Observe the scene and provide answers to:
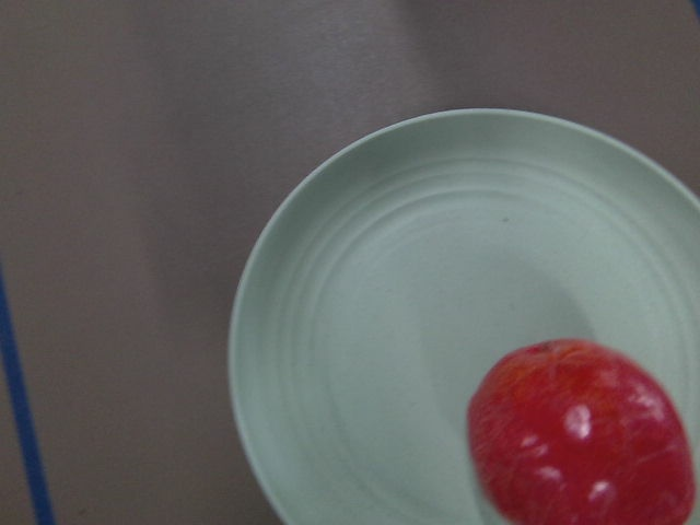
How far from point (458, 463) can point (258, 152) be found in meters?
0.180

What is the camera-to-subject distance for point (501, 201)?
0.789 ft

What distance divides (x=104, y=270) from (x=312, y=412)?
0.427 ft

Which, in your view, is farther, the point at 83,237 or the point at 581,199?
the point at 83,237

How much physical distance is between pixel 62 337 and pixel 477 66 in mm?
253

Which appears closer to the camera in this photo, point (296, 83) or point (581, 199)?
point (581, 199)

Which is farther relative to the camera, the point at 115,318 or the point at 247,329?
the point at 115,318

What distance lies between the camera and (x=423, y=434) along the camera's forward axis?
0.233m

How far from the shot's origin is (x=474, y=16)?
258mm

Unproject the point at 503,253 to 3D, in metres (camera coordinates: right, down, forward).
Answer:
(0.072, -0.004, 0.239)

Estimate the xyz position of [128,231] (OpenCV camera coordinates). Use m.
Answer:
(-0.115, -0.015, 0.262)

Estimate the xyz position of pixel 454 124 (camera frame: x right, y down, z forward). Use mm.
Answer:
(48, -63, 231)

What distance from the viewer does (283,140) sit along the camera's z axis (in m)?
0.260

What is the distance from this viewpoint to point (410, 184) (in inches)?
9.50

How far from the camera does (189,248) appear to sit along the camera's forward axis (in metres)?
0.258

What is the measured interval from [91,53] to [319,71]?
5.02 inches

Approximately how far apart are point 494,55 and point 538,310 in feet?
0.424

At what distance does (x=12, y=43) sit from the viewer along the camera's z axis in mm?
281

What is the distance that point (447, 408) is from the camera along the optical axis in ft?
0.765

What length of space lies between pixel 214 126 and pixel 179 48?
0.049 metres

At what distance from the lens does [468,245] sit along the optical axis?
240 millimetres
